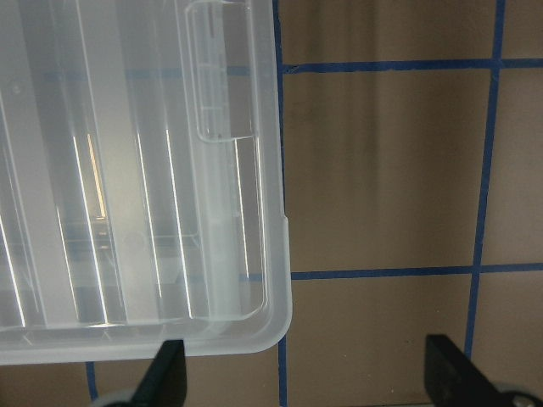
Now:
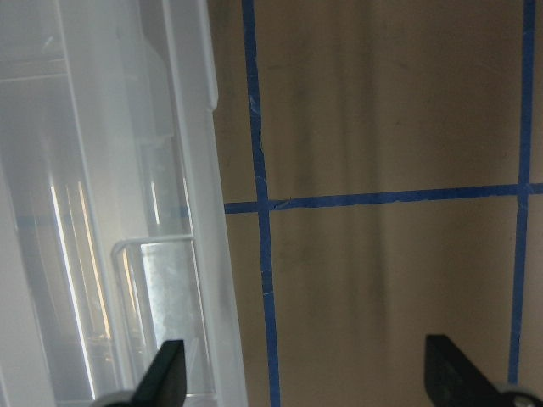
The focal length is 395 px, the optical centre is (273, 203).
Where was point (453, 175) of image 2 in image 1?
[438, 48]
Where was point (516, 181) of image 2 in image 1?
[490, 56]
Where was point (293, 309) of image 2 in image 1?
[299, 163]
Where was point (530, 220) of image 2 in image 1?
[500, 91]
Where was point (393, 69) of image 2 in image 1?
out of view
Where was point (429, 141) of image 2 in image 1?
[419, 16]
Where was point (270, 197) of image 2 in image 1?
[284, 62]
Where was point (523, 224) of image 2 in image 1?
[494, 94]
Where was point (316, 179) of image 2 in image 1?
[323, 47]
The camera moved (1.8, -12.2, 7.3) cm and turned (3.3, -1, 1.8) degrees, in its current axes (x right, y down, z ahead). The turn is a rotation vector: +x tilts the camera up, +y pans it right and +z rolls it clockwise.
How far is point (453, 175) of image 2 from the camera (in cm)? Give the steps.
Match in image 1: (438, 48)
Lens distortion: small
With the camera's turn undone = (438, 48) rotated by (-3.3, 1, -1.8) degrees = (438, 68)
Shift in y = 68 − 175 = -107 px
Pixels from centre = 68 − 203 = -135 px
Depth = (focal length × move down − pixels from centre × move ahead) / shift = (395 × (-12.2) − (-135) × 7.3) / (-107) = (-4819 − (-985.5)) / (-107) = -3833.5 / (-107) = 35.8 cm
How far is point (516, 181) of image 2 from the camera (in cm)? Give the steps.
Match in image 1: (490, 56)
Lens distortion: small
With the camera's turn undone = (490, 56) rotated by (-3.3, 1, -1.8) degrees = (490, 73)
Shift in y = 73 − 181 = -108 px
Pixels from centre = 73 − 203 = -130 px
Depth = (focal length × move down − pixels from centre × move ahead) / shift = (395 × (-12.2) − (-130) × 7.3) / (-108) = (-4819 − (-949)) / (-108) = -3870 / (-108) = 35.8 cm
